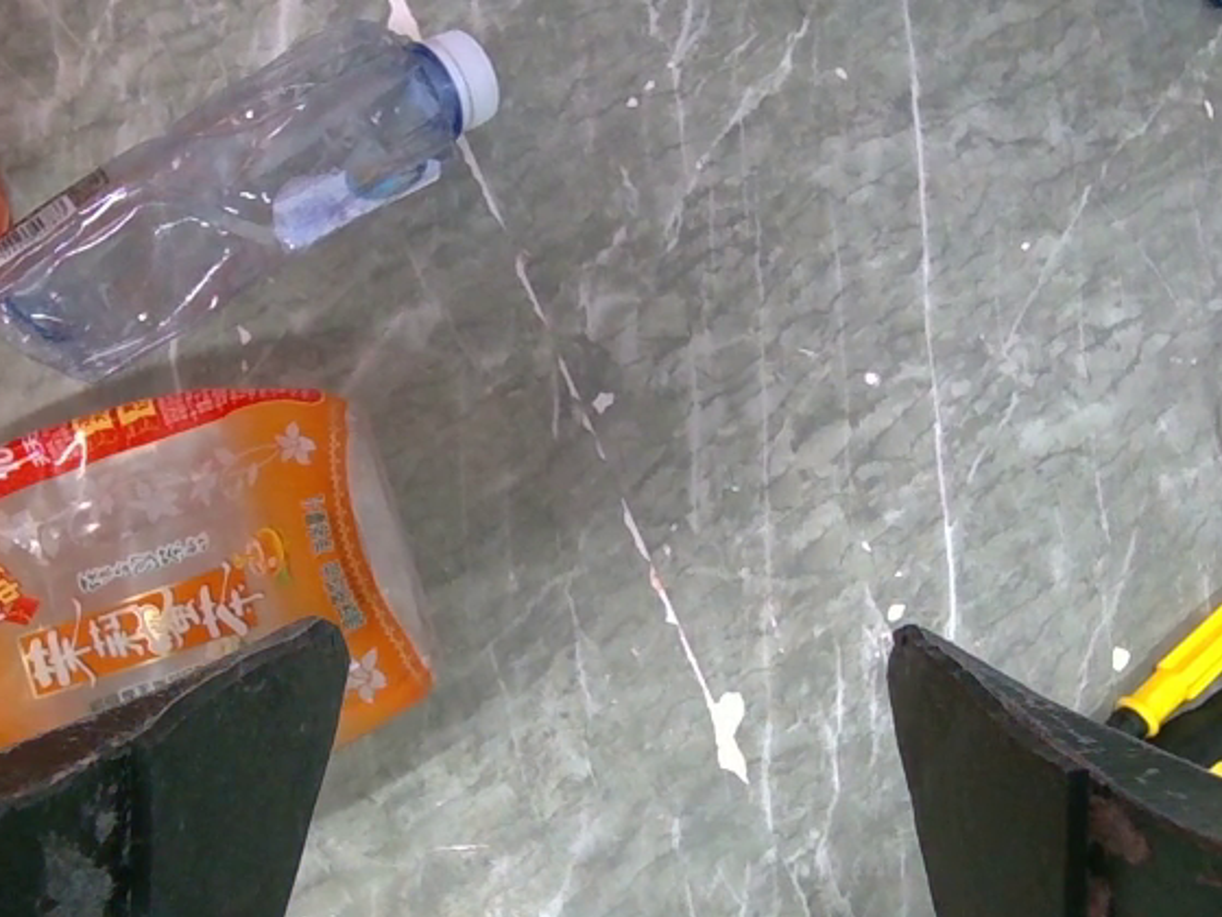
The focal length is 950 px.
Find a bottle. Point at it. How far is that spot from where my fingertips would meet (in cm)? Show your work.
Where the fingertips would meet: at (613, 641), depth ≈ 14.9 cm
Bottle: at (324, 136), depth ≈ 29.8 cm
Ahead = object depth − fingertip depth = 29.8 − 14.9 = 14.9 cm
Right of the fingertips ≈ -9.8 cm
Down from the fingertips ≈ -14.2 cm
Total distance = √(ahead² + right² + down²) = √(14.9² + (-9.8)² + (-14.2)²) = 22.8 cm
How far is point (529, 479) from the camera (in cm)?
34.6
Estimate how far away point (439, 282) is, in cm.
34.5
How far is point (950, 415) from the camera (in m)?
0.390
